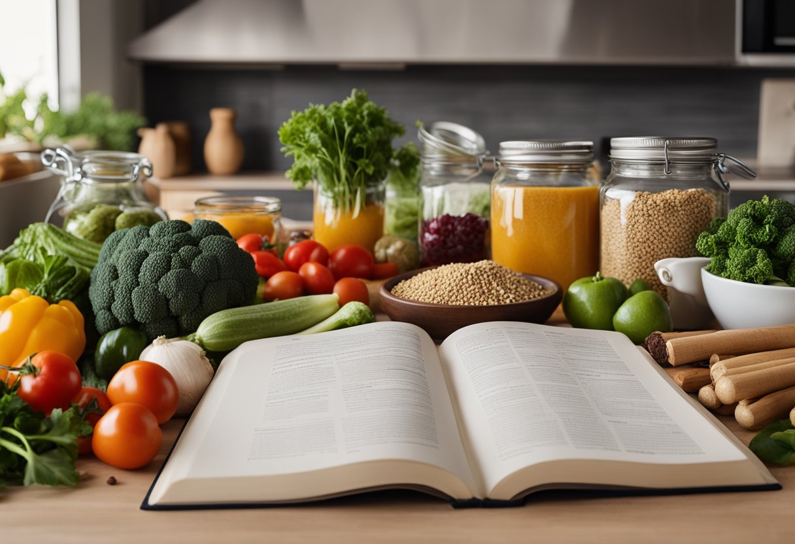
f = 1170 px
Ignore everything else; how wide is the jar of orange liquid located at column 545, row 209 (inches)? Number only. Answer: 4.6
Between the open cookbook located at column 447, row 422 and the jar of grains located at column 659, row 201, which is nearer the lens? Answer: open cookbook
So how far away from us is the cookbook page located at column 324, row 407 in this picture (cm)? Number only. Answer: 91.5
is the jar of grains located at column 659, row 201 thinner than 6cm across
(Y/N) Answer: N
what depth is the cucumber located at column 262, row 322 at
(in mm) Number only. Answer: 1112
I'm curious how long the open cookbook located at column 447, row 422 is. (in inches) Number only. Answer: 16.3
